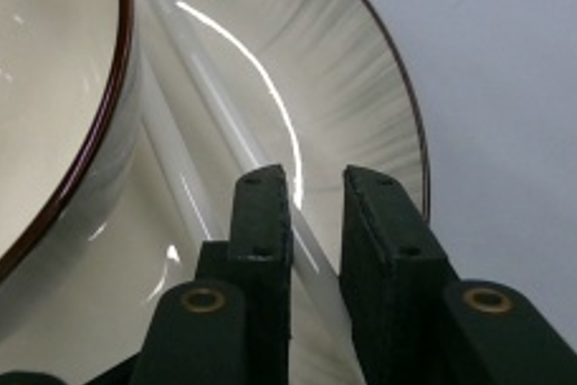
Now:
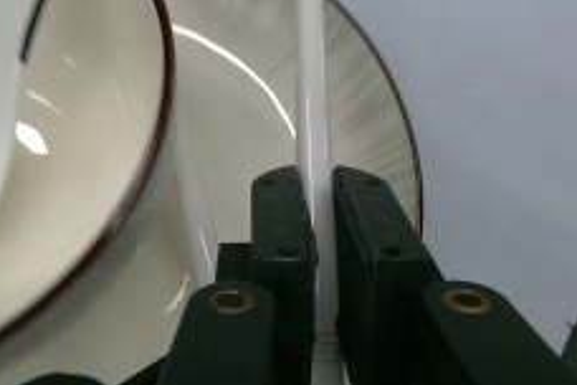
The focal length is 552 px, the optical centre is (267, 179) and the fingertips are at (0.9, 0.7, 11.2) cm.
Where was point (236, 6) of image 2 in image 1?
out of view
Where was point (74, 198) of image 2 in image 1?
[34, 181]
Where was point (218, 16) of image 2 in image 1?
out of view
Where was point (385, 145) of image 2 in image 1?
[390, 133]
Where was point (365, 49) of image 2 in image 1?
[371, 23]
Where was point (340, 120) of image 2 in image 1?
[339, 102]
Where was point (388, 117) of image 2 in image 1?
[393, 101]
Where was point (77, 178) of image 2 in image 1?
[34, 157]
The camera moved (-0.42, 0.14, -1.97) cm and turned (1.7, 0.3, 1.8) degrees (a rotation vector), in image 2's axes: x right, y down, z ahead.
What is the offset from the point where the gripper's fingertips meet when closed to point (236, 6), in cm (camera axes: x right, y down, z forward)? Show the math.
In image 1: out of view, so can't triangulate
Depth ≈ 17.5 cm
Right of the camera = (x − centre x) × depth ÷ focal length = (236 − 267) × 17.5 ÷ 552 = -1.0 cm
Down from the camera = (y − centre y) × depth ÷ focal length = (6 − 179) × 17.5 ÷ 552 = -5.5 cm
Offset = (right, down, depth) − fingertips = (-1.0, -5.5, 17.5) − (0.9, 0.7, 11.2) = (-1.9, -6.2, 6.3) cm
Between the fingers? no
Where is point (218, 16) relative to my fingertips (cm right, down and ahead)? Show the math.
In image 1: out of view, so can't triangulate
Depth ≈ 17.7 cm
Right of the camera = (x − centre x) × depth ÷ focal length = (218 − 267) × 17.7 ÷ 552 = -1.6 cm
Down from the camera = (y − centre y) × depth ÷ focal length = (16 − 179) × 17.7 ÷ 552 = -5.2 cm
Offset = (right, down, depth) − fingertips = (-1.6, -5.2, 17.7) − (0.9, 0.7, 11.2) = (-2.5, -5.9, 6.5) cm
Between the fingers? no
